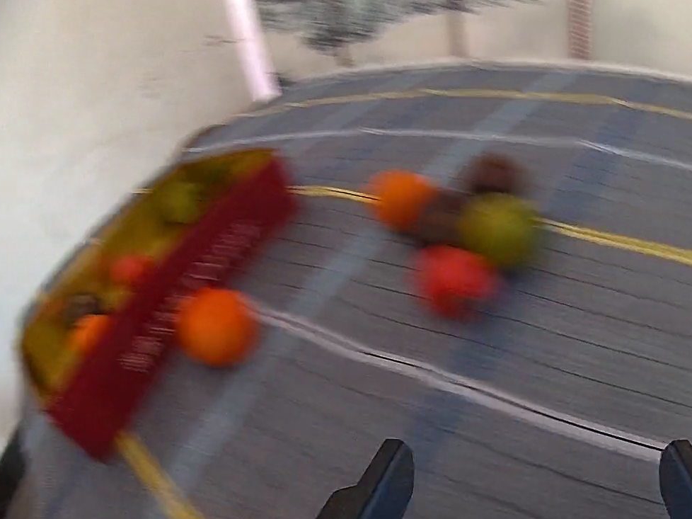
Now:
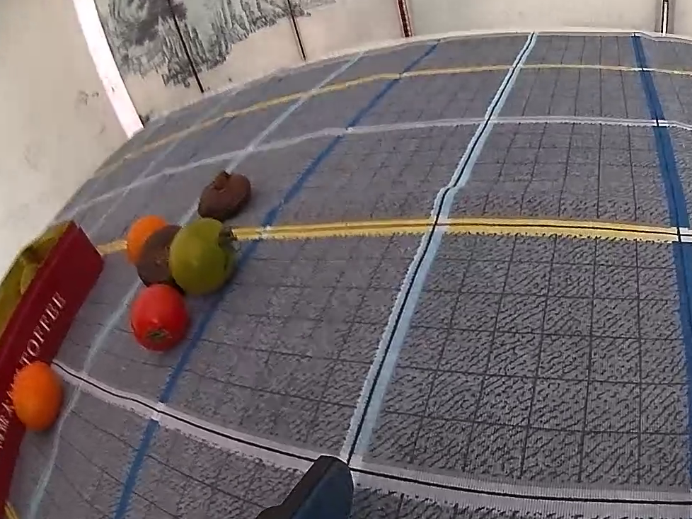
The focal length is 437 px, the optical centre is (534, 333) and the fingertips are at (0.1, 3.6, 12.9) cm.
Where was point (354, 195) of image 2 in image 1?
[649, 217]
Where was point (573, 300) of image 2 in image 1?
out of view
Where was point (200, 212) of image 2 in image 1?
[474, 185]
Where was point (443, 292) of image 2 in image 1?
out of view
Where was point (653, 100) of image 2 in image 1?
out of view
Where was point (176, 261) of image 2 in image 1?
[500, 232]
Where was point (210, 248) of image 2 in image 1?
[527, 229]
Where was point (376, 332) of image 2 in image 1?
out of view
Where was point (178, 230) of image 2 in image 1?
[467, 197]
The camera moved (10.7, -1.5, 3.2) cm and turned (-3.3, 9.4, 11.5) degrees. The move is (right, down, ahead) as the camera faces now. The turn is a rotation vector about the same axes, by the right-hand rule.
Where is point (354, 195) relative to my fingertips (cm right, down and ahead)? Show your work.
In image 1: (649, 217)
Lens distortion: too large to triangulate
Estimated depth ≈ 21.0 cm
Right of the camera ≈ -9.6 cm
Down from the camera ≈ -7.4 cm
From the fingertips = (right, down, depth) − fingertips = (-9.6, -7.4, 21.0) − (0.1, 3.6, 12.9) = (-9.7, -11.0, 8.1) cm
Would closing now pinch that exact spot? no
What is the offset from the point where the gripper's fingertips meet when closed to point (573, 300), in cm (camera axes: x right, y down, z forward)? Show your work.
In image 1: out of view, so can't triangulate
Estimated depth ≈ 15.6 cm
Right of the camera = (x − centre x) × depth / focal length = (573 − 534) × 15.6 / 437 = 1.4 cm
Down from the camera = (y − centre y) × depth / focal length = (300 − 333) × 15.6 / 437 = -1.2 cm
From the fingertips = (right, down, depth) − fingertips = (1.4, -1.2, 15.6) − (0.1, 3.6, 12.9) = (1.3, -4.8, 2.7) cm
Would closing now pinch that exact spot? no
